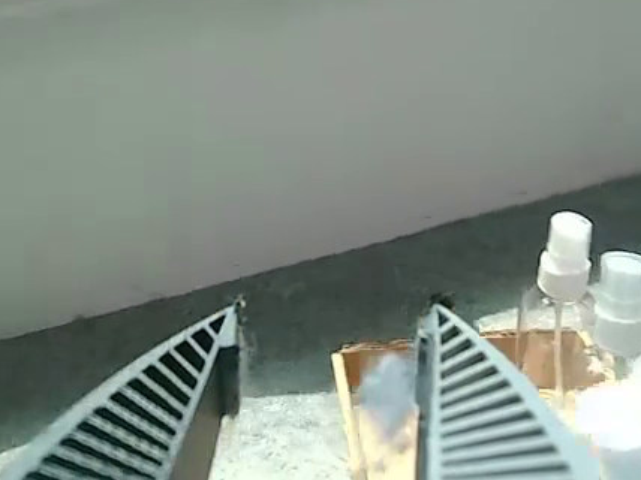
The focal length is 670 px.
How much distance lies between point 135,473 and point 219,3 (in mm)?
378

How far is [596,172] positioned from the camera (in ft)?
1.98

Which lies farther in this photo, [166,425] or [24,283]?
[24,283]

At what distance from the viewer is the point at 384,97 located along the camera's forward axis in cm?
50.6

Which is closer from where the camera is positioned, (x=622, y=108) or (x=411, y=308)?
(x=411, y=308)

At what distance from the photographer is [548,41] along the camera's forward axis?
53.0 centimetres

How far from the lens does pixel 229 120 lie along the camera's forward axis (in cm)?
47.2

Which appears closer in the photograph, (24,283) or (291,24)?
(291,24)

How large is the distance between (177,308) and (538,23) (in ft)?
1.13

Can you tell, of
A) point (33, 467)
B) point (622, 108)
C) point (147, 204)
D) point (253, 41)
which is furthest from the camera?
point (622, 108)

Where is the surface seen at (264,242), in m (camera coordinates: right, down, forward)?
(-0.045, 0.002, 0.541)

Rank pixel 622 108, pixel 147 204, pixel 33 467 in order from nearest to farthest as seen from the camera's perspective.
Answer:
pixel 33 467 → pixel 147 204 → pixel 622 108

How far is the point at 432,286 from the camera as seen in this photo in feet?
1.66

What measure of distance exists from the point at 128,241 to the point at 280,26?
0.19 metres

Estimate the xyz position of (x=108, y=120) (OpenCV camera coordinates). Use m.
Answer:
(-0.142, -0.080, 0.440)

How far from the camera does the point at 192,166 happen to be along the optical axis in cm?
48.2

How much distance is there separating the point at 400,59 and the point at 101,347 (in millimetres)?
301

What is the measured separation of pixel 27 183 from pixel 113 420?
15.37 inches

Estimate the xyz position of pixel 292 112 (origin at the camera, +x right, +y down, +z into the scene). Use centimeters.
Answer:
(-2.0, -9.2, 48.6)

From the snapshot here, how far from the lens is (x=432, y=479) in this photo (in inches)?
3.52

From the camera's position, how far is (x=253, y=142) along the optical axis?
1.602 ft

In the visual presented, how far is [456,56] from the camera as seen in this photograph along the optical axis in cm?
50.7

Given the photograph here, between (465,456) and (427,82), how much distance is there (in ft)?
1.47
